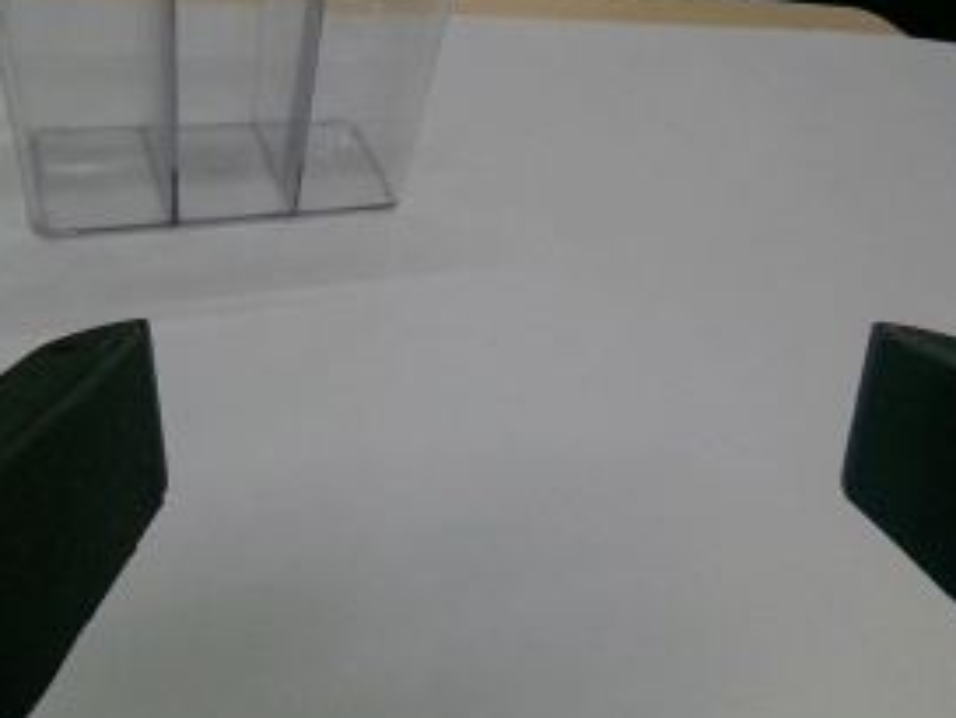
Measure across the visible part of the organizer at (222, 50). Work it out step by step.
Physical size ≈ 12.3 cm
Edge pixels: (5, 80), (428, 80)
Size in pixels = 428 − 5 = 423 px
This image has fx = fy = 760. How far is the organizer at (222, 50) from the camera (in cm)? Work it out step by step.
Depth = focal length × physical size / size in pixels = 760 × 12.3 / 423 = 22.1 cm
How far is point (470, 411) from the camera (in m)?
0.231
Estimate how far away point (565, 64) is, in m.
0.403
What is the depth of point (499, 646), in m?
0.184
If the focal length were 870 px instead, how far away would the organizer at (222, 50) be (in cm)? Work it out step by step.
Depth = focal length × physical size / size in pixels = 870 × 12.3 / 423 = 25.3 cm
